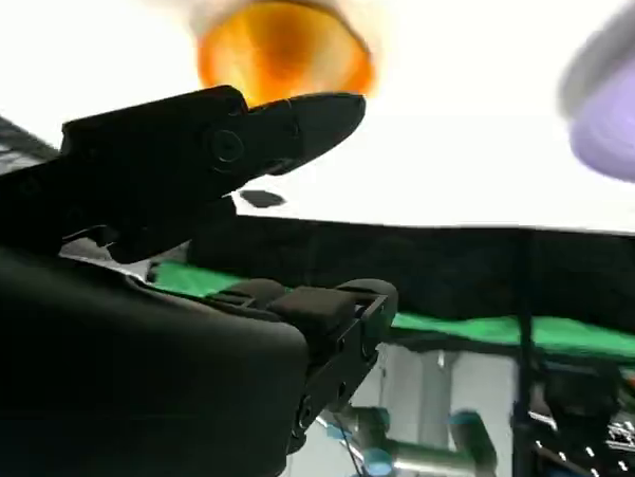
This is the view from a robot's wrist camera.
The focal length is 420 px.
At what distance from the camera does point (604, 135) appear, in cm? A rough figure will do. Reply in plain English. The depth of point (604, 135) is 28cm.
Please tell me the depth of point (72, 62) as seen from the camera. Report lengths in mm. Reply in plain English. From where the picture was taken, point (72, 62) is about 293mm away.
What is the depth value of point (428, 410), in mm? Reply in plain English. From the lens, point (428, 410) is about 1660mm away.
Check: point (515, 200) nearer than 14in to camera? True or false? false
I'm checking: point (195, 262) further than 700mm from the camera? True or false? true
